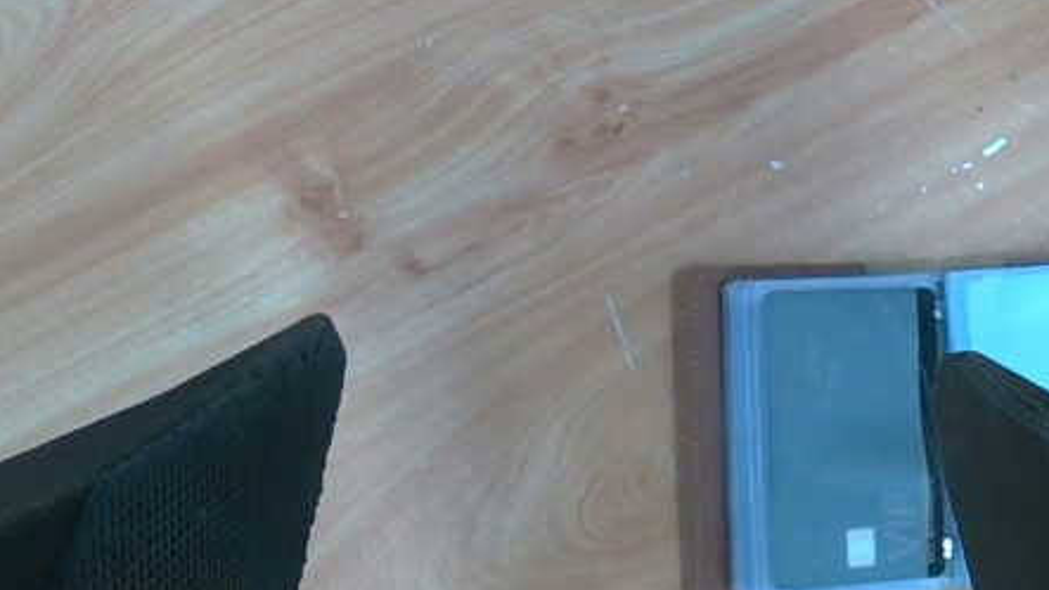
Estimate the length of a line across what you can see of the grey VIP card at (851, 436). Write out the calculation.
Physical span ≈ 8.5 cm
Endpoints: (848, 289), (855, 583)
Apparent span = √((855 - 848)² + (583 - 289)²) = 294 px
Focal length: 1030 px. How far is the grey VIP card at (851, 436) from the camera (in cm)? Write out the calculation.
Depth = focal length · physical span / apparent span = 1030 · 8.5 / 294 = 29.8 cm
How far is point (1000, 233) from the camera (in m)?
0.324
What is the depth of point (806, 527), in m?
0.295
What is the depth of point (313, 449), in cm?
13.8
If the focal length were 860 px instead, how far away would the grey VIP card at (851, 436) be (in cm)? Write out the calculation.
Depth = focal length · physical span / apparent span = 860 · 8.5 / 294 = 24.9 cm
